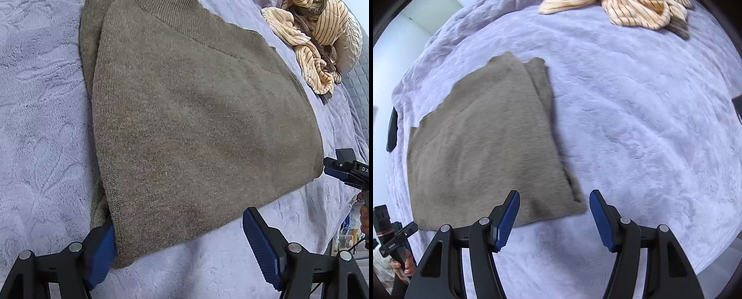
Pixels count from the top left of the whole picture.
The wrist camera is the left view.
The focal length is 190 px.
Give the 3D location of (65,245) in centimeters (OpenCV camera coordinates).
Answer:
(-7.6, 6.0, 8.9)

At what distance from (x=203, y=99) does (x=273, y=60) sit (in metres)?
0.24

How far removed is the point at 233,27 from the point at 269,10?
0.44m

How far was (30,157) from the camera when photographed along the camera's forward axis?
8.9cm

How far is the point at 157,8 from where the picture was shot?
0.15 m

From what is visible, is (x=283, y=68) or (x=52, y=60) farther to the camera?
(x=283, y=68)

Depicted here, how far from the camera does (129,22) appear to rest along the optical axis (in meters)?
0.13

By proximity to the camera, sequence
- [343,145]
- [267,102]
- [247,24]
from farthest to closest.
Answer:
[343,145]
[247,24]
[267,102]

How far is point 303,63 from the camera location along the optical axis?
504 mm

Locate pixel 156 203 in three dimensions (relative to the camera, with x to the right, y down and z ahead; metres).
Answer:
(-0.018, 0.034, 0.115)

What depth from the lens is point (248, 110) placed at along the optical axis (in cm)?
20.2

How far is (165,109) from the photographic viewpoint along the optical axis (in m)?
0.14

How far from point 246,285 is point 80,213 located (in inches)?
7.71

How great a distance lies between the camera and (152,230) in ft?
0.36

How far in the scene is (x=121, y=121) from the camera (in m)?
0.11

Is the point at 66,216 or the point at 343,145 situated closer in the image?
the point at 66,216

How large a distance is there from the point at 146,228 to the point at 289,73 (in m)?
0.39
